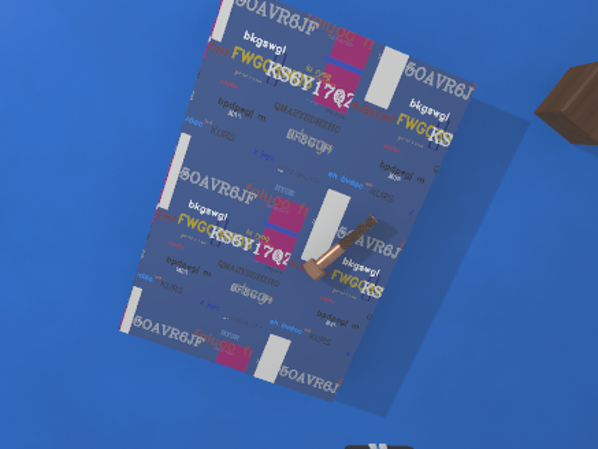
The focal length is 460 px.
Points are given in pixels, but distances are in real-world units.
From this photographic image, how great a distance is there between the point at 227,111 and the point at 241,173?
0.03 metres

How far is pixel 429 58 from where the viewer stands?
0.23 meters

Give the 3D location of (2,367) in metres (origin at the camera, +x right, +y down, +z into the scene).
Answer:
(-0.173, 0.083, 0.263)

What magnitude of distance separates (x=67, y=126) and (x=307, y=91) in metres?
0.12

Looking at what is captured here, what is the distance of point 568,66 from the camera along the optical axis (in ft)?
0.77

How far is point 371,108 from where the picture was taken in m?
0.22

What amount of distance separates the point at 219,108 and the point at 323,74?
5.0 centimetres

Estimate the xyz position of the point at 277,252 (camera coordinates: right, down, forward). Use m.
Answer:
(-0.011, 0.014, 0.230)

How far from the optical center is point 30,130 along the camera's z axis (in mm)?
237

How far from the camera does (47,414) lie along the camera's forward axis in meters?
0.27

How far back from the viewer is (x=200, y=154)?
0.722 ft

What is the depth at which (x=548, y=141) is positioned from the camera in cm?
24.3

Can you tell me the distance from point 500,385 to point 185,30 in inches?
10.22

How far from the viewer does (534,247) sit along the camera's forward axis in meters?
0.25
